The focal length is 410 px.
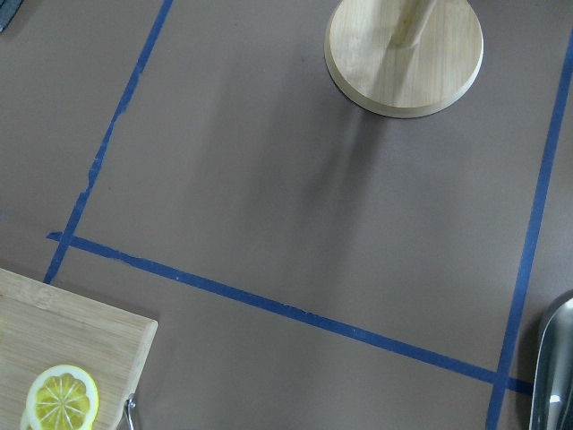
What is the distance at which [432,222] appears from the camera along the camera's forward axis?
0.371 meters

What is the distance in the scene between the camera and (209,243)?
376 millimetres

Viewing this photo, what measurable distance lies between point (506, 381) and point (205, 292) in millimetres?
264

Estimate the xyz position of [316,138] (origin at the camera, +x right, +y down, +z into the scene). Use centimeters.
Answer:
(2.7, -7.1, 39.2)

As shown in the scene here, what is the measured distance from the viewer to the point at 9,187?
39.5cm

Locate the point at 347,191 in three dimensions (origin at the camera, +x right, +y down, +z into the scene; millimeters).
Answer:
(55, -21, 380)

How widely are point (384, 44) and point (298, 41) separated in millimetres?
84

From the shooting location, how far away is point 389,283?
362 mm

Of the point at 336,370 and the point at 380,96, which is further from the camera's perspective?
the point at 380,96

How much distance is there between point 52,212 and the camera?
388mm

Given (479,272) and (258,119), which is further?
(258,119)

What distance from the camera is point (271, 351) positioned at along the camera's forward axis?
0.355m

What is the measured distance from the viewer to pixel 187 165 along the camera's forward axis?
392 mm

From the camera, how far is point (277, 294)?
0.364 meters

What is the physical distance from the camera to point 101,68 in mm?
417

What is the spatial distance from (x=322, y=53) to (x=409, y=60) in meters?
0.084

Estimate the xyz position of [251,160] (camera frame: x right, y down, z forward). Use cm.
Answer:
(-3.4, -5.0, 39.0)

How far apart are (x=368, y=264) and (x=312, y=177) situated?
0.094m

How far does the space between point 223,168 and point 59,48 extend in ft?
0.714

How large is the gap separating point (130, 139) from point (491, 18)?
0.374 m
